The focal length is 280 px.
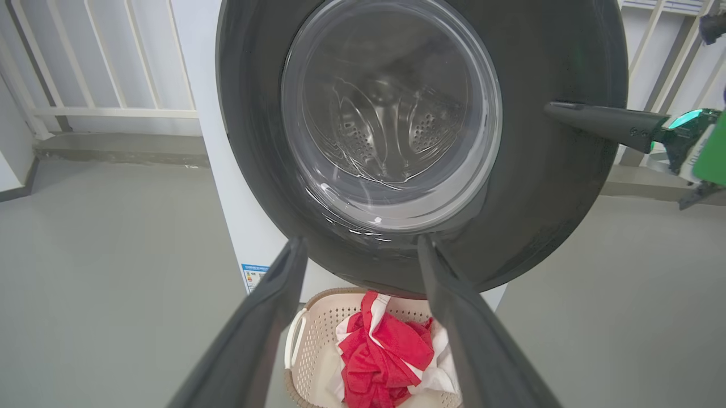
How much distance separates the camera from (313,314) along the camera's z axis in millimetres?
532

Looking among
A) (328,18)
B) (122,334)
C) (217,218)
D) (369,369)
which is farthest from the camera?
(217,218)

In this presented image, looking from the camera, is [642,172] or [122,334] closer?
[122,334]

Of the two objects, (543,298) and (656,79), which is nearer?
(543,298)

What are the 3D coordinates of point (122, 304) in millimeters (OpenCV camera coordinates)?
(-625, 216, 679)

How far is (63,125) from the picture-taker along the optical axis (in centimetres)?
142.9

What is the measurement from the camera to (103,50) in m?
1.150

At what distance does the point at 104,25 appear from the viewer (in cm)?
111.4

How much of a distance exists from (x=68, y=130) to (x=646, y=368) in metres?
2.610

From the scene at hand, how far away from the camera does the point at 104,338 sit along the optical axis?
23.55 inches

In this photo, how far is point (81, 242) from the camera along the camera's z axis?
0.873 meters

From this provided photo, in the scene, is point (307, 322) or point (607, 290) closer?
point (307, 322)

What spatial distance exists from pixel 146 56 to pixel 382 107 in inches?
54.74

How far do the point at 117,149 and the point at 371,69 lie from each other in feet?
5.234

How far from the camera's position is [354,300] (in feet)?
1.832

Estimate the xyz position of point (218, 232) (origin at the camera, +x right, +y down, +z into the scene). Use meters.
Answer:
(-0.510, 0.043, 0.940)

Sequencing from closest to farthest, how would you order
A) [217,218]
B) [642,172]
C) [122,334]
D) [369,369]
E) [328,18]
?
[328,18], [369,369], [122,334], [217,218], [642,172]

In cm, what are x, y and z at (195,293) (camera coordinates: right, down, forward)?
(-45.1, 19.5, 71.7)

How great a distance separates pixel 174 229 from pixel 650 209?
1924 mm

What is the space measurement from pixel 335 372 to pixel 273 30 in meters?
0.580

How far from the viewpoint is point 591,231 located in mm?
1006

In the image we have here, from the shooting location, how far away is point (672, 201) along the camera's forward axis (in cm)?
122.7

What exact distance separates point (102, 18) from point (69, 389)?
1.464 metres
